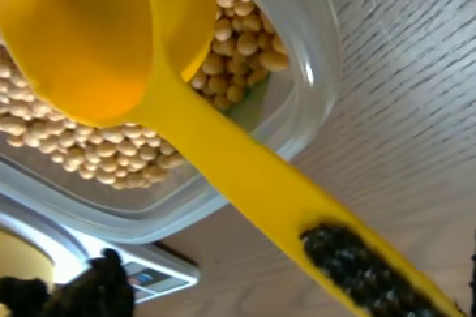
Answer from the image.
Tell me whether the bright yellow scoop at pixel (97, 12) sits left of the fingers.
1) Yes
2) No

1

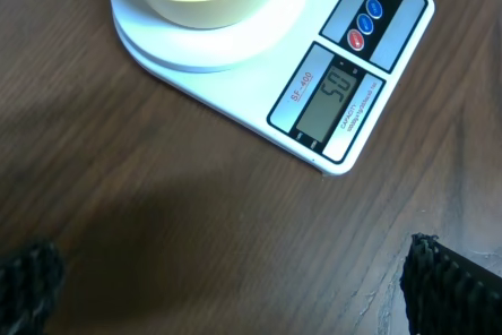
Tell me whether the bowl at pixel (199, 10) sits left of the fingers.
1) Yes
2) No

1

